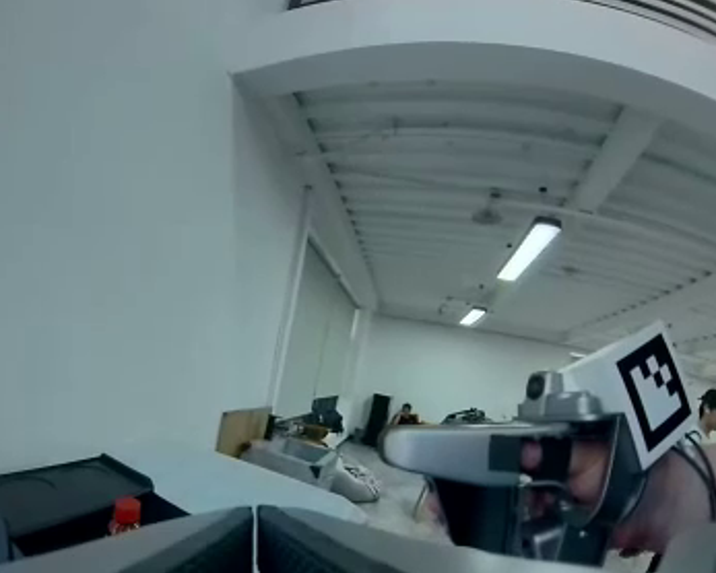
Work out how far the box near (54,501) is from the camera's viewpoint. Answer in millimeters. approximately 201 mm
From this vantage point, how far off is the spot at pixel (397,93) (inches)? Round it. approximately 70 in
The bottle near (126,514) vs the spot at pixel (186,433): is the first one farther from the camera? no
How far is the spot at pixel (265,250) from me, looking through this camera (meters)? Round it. approximately 1.82 m
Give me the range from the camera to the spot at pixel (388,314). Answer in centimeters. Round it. approximately 579 cm
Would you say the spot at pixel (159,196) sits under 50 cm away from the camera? no
